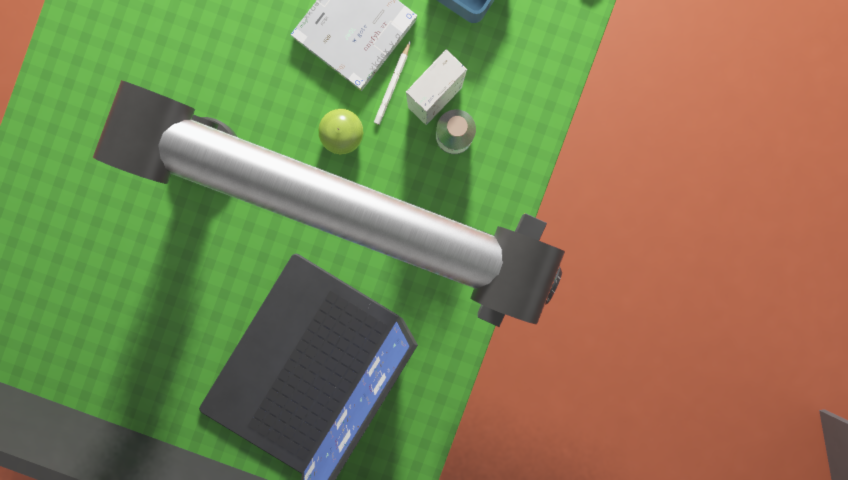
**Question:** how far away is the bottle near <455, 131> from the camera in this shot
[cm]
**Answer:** 121

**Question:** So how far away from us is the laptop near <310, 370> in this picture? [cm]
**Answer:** 134

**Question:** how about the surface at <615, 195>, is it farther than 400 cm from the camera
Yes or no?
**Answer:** no

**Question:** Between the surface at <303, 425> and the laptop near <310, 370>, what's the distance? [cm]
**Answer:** 9

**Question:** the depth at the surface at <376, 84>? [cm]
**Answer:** 135

